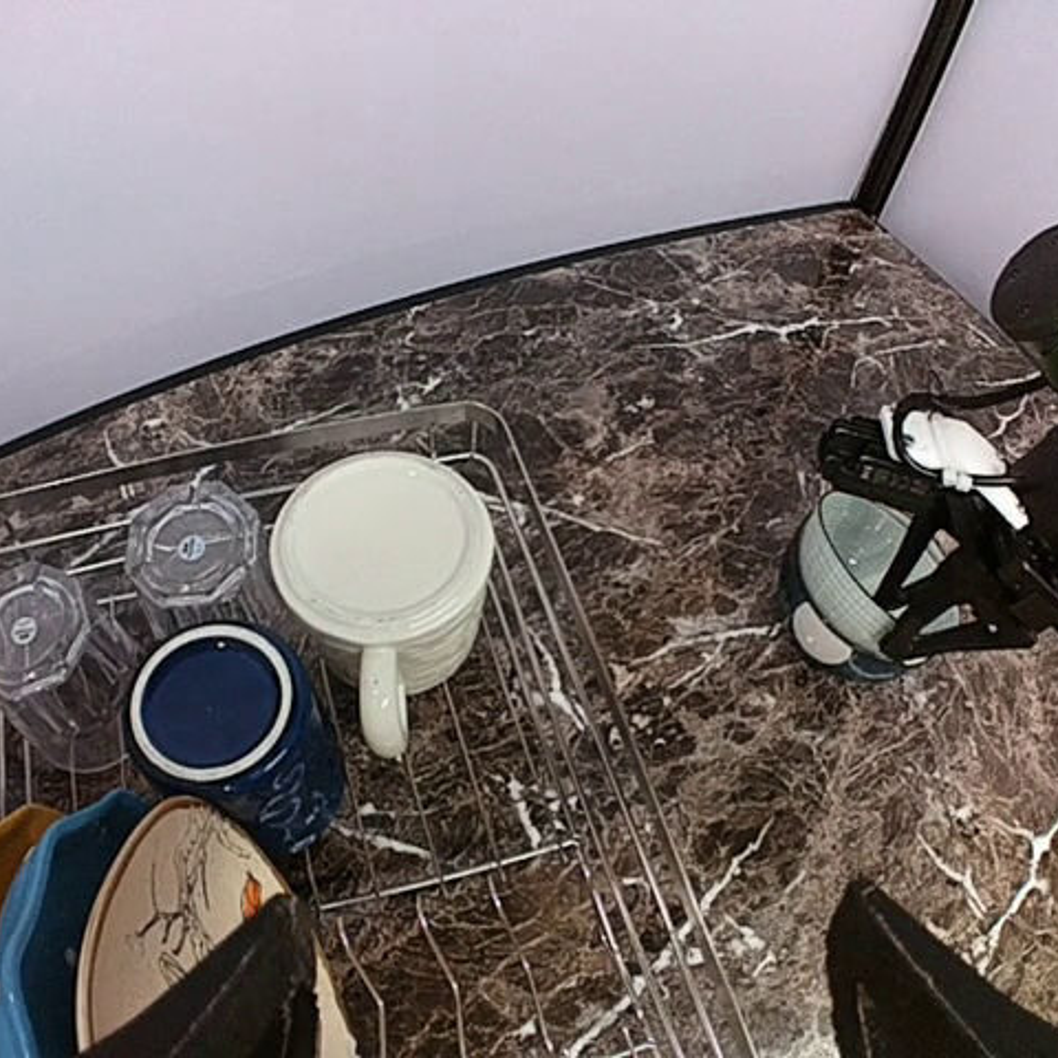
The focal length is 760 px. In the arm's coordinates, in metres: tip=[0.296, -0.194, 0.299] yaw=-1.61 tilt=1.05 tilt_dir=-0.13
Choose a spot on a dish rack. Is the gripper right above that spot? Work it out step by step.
Dish rack: pixel (499, 887)
Where the gripper would land: (481, 984)
Error right in the image ≈ 0.008 m
Error up in the image ≈ 0.051 m
Image right, in the arm's axes = (cos(yaw), sin(yaw)) = (cos(-1.61), sin(-1.61)) = (-0.039, -0.999)
Image up, in the arm's axes = (-sin(yaw), cos(yaw)) = (0.999, -0.039)
Move = error right × image right + error up × image up = 0.008 × (-0.039, -0.999) + 0.051 × (0.999, -0.039) = (0.051, -0.010) m
Goal = tip + move = (0.296, -0.194) + (0.051, -0.010) = (0.347, -0.204) m
Length of the move = √(0.051² + (-0.010)²) = 0.052 m
Lined up (within 0.02 m)? 0.052 ≥ 0.02, so no
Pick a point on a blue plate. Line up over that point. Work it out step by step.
Blue plate: pixel (54, 891)
Where the gripper would land: (481, 984)
Error right in the image ≈ -0.135 m
Error up in the image ≈ 0.006 m
Image right, in the arm's axes = (cos(yaw), sin(yaw)) = (cos(-1.61), sin(-1.61)) = (-0.039, -0.999)
Image up, in the arm's axes = (-sin(yaw), cos(yaw)) = (0.999, -0.039)
Move = error right × image right + error up × image up = -0.135 × (-0.039, -0.999) + 0.006 × (0.999, -0.039) = (0.011, 0.135) m
Goal = tip + move = (0.296, -0.194) + (0.011, 0.135) = (0.307, -0.059) m
Length of the move = √(0.011² + 0.135²) = 0.135 m
Already lined up (within 0.02 m)? 0.135 ≥ 0.02, so no
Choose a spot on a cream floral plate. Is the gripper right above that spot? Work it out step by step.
Cream floral plate: pixel (190, 876)
Where the gripper would land: (481, 984)
Error right in the image ≈ -0.113 m
Error up in the image ≈ 0.027 m
Image right, in the arm's axes = (cos(yaw), sin(yaw)) = (cos(-1.61), sin(-1.61)) = (-0.039, -0.999)
Image up, in the arm's axes = (-sin(yaw), cos(yaw)) = (0.999, -0.039)
Move = error right × image right + error up × image up = -0.113 × (-0.039, -0.999) + 0.027 × (0.999, -0.039) = (0.031, 0.112) m
Goal = tip + move = (0.296, -0.194) + (0.031, 0.112) = (0.327, -0.082) m
Length of the move = √(0.031² + 0.112²) = 0.116 m
Lined up (within 0.02 m)? 0.116 ≥ 0.02, so no
